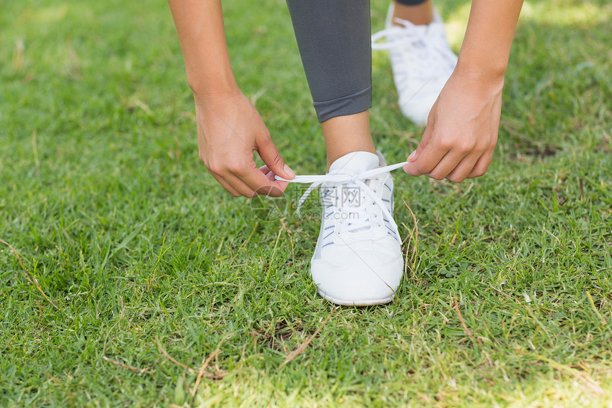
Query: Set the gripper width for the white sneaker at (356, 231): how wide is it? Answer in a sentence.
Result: From the image, the width of the white sneaker at (356, 231) is estimated at 8.2 centimetres.
